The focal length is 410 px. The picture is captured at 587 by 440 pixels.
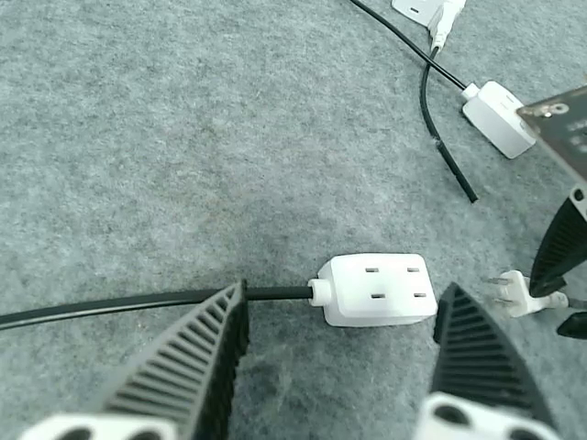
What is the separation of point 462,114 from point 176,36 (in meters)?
0.194

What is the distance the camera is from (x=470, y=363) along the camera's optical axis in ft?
0.313

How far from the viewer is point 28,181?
17.3 centimetres

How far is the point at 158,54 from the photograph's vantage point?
0.229 meters

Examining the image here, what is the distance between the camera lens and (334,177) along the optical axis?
0.225m

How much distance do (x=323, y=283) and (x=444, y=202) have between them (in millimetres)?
106

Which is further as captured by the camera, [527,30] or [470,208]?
[527,30]

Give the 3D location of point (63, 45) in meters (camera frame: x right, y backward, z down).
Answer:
(-0.117, -0.212, -0.090)

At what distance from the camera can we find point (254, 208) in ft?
0.658

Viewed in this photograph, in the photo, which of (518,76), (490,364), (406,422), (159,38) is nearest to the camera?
(490,364)

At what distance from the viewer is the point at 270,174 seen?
21.3cm

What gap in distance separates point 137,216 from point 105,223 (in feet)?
0.041

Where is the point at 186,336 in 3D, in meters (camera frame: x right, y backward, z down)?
(-0.024, -0.094, 0.026)

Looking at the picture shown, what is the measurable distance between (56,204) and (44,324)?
50 millimetres

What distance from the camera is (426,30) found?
323mm

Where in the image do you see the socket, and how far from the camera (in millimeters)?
(376, 290), 178 millimeters

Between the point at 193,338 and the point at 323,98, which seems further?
the point at 323,98

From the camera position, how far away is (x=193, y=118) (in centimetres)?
21.5
